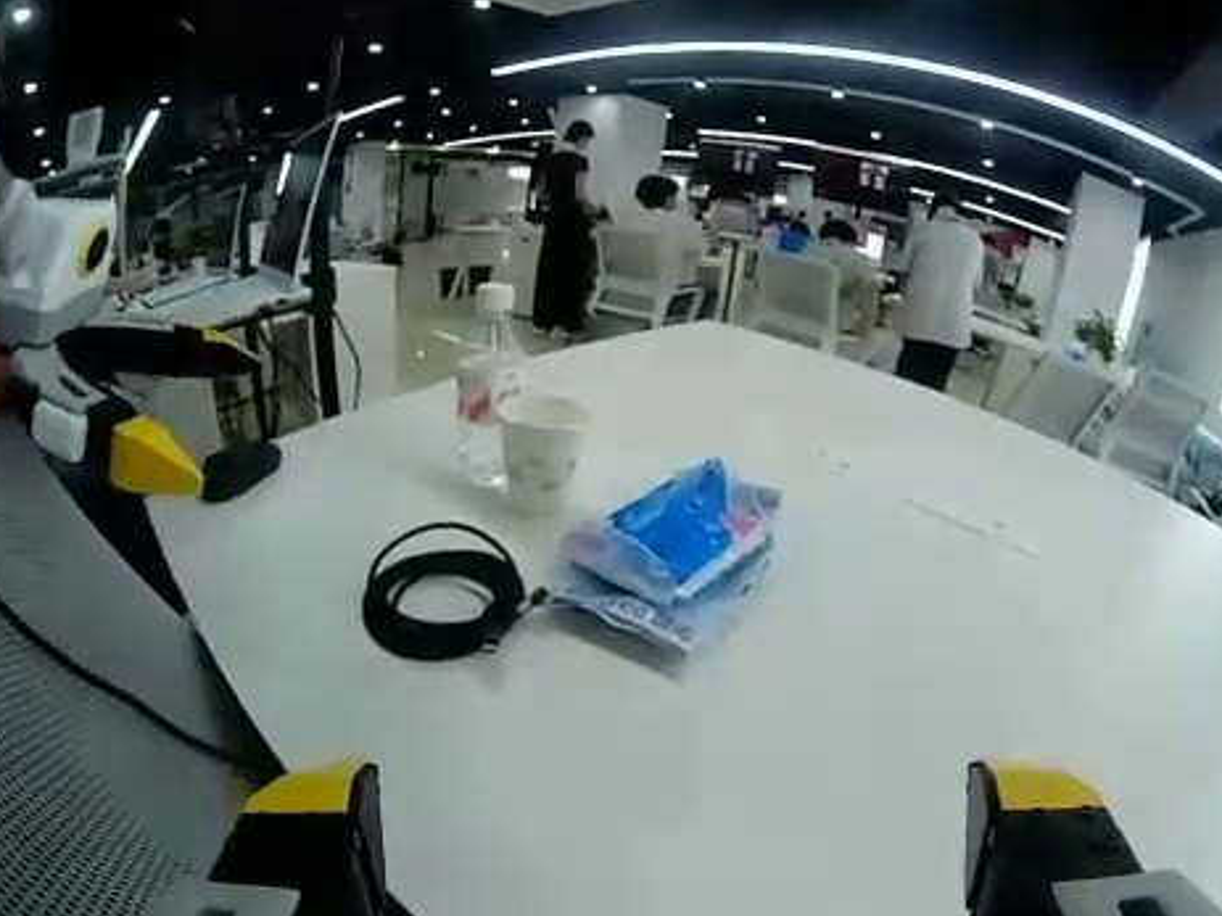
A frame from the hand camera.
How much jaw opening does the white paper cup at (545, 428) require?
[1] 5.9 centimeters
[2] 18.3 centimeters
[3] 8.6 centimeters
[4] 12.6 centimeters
[1] 5.9 centimeters
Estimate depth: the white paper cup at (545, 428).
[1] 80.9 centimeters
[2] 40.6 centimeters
[2] 40.6 centimeters
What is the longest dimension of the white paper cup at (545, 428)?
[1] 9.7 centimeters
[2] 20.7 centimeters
[1] 9.7 centimeters
